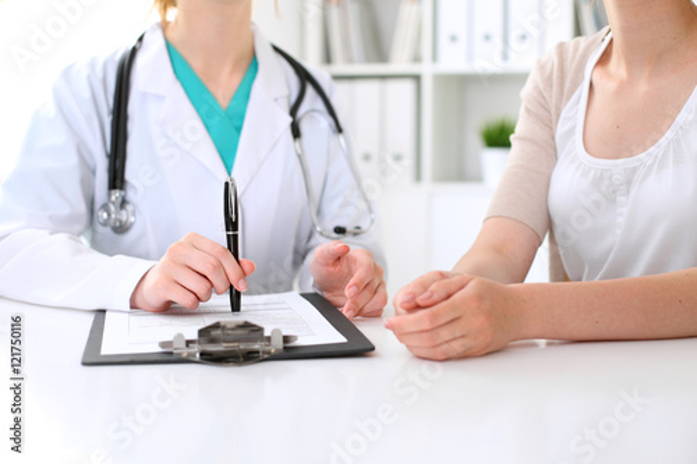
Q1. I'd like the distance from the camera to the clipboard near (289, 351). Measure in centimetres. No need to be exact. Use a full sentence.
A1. Relative to the camera, the clipboard near (289, 351) sits at a depth of 93 centimetres.

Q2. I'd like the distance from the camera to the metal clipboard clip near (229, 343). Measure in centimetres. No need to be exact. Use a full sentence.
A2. Relative to the camera, the metal clipboard clip near (229, 343) sits at a depth of 92 centimetres.

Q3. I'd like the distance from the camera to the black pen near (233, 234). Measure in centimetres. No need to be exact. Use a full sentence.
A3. Relative to the camera, the black pen near (233, 234) sits at a depth of 108 centimetres.

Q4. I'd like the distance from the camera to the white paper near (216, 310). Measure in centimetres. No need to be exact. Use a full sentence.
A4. Relative to the camera, the white paper near (216, 310) sits at a depth of 109 centimetres.

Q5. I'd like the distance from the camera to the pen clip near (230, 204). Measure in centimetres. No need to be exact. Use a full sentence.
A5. Relative to the camera, the pen clip near (230, 204) sits at a depth of 107 centimetres.

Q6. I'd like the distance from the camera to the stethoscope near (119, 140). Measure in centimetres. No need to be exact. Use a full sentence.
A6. Relative to the camera, the stethoscope near (119, 140) sits at a depth of 131 centimetres.

